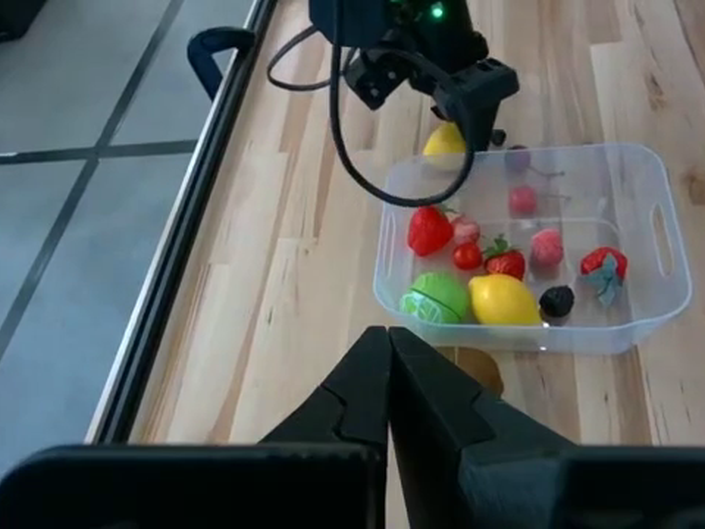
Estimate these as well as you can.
Operator: Compare the depth of the spot at (99, 350) and the spot at (6, 97). Which is farther?
Robot: the spot at (6, 97)
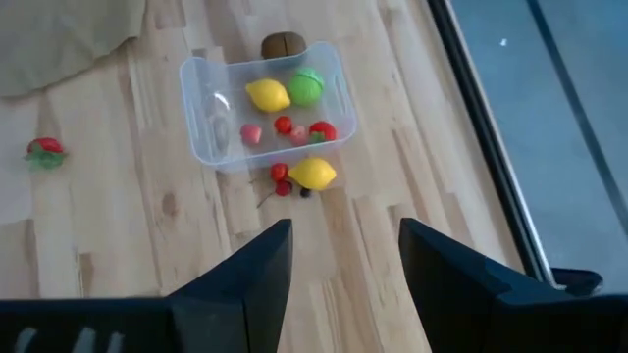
Operator: Compare the depth of the spot at (542, 197) and the spot at (276, 175). Which is farther?
Robot: the spot at (542, 197)
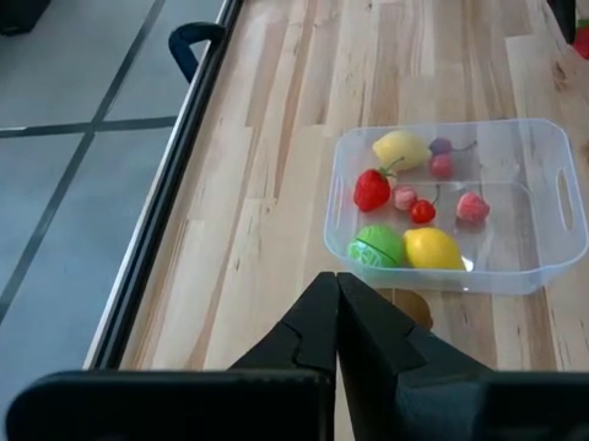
Operator: Compare the depth of the spot at (274, 134) and the spot at (74, 251). Which is farther?
Robot: the spot at (74, 251)
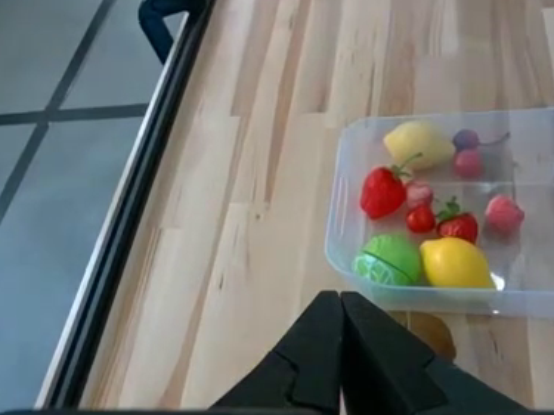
Operator: Compare the depth of the spot at (494, 169) and the spot at (136, 251). Which is farther?
Robot: the spot at (136, 251)
